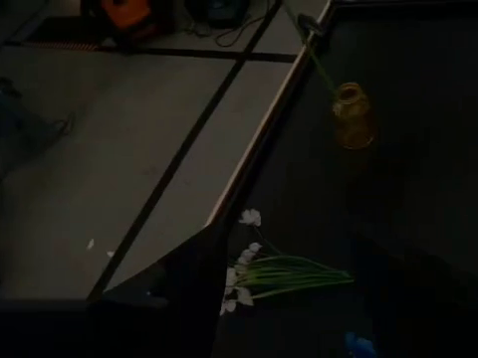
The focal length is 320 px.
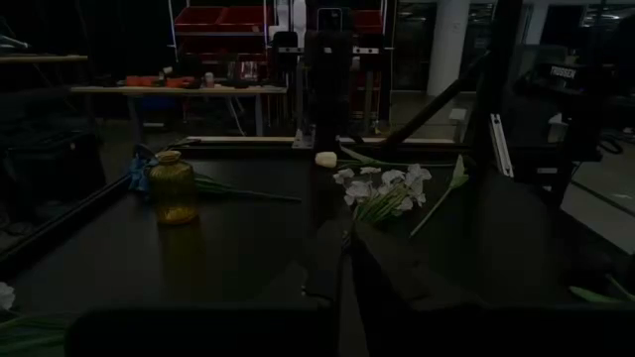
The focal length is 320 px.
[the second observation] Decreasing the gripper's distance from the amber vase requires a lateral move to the left.
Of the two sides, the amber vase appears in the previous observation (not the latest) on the right.
